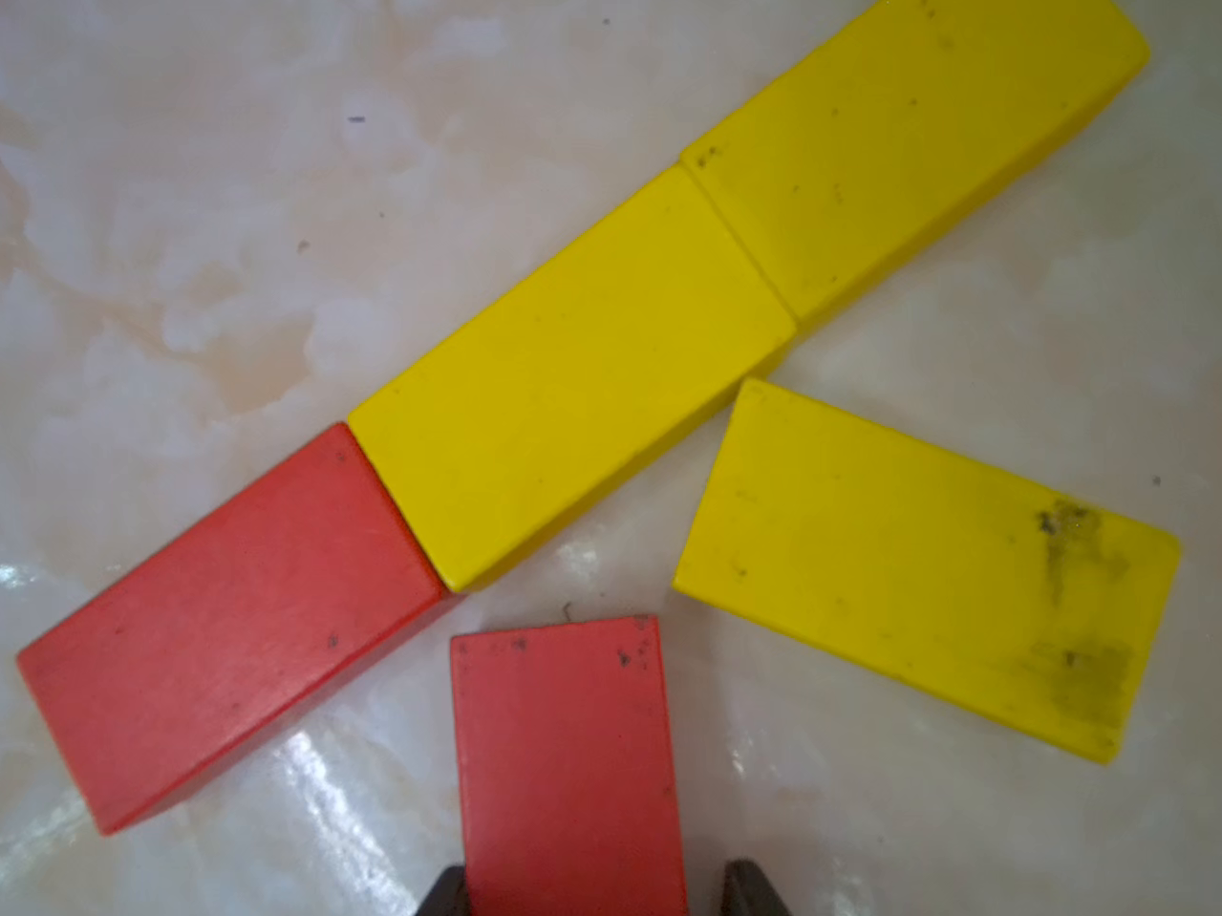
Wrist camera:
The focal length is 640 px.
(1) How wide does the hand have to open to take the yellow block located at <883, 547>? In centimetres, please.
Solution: Just about 3.1 centimeters.
